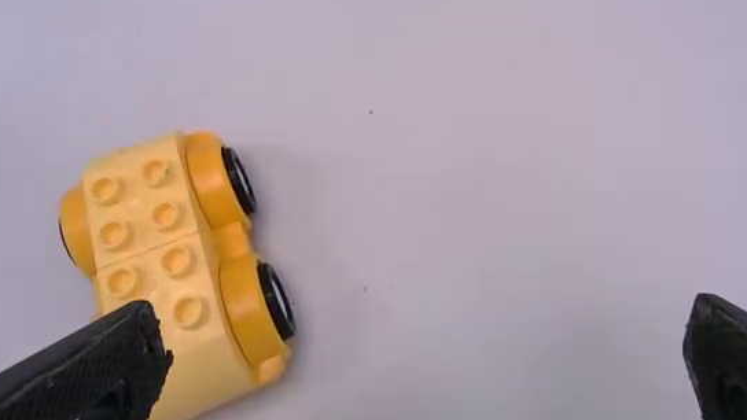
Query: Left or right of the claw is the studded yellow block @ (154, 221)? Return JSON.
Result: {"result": "left"}
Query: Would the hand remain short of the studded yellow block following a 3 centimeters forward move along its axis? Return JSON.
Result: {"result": true}
